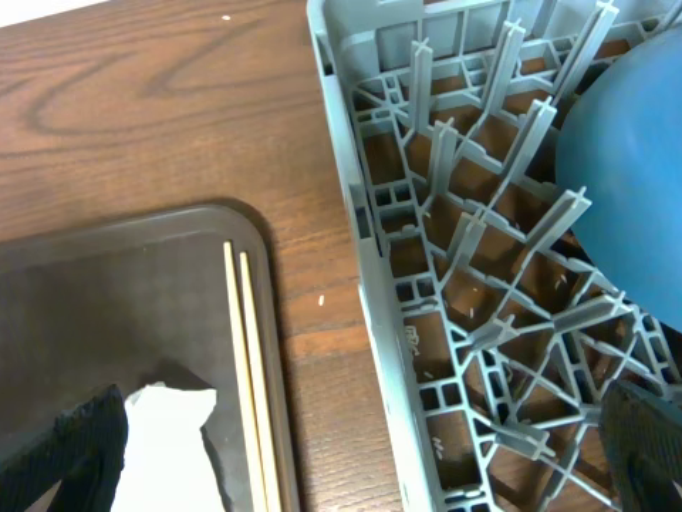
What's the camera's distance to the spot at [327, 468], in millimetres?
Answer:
285 millimetres.
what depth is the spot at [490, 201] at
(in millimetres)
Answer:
298 millimetres.
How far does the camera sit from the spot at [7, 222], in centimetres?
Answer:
36.3 centimetres.
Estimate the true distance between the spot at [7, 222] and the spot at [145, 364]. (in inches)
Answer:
6.5 inches.
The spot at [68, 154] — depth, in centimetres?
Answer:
37.3 centimetres.
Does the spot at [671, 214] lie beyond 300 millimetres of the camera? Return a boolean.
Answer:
False
